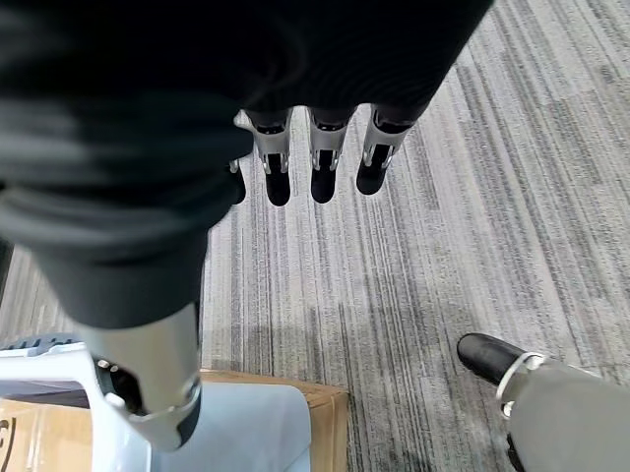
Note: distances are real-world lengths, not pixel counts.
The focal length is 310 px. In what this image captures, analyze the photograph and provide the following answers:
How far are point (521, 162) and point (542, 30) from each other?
0.282 m

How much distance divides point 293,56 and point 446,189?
59.5 cm

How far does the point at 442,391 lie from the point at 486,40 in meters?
0.683

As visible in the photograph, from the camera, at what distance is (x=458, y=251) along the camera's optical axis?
548 millimetres

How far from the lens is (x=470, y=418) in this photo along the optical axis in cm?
47.6

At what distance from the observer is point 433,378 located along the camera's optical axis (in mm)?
506

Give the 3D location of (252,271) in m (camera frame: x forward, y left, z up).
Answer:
(0.682, 0.105, -0.046)

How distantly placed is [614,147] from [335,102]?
67.1 cm

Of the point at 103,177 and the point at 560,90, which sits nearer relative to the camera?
the point at 103,177

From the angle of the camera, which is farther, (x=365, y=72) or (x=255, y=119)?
(x=255, y=119)

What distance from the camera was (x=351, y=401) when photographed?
53.0 centimetres

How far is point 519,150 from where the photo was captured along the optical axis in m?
0.555

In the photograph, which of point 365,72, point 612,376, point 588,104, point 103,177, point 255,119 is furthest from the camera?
point 588,104

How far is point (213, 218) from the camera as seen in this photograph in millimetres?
61

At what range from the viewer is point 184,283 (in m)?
0.063

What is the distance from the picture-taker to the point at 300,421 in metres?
0.326

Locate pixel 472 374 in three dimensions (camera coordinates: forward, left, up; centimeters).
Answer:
(49.2, -27.2, -19.4)

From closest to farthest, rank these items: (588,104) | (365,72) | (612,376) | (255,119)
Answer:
(365,72) < (255,119) < (612,376) < (588,104)

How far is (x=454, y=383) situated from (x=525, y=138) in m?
0.445

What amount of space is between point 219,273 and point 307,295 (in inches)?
9.05

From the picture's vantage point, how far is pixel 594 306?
0.463 m

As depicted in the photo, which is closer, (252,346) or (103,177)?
(103,177)

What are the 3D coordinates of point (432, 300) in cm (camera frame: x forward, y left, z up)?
(53.9, -22.9, -8.6)
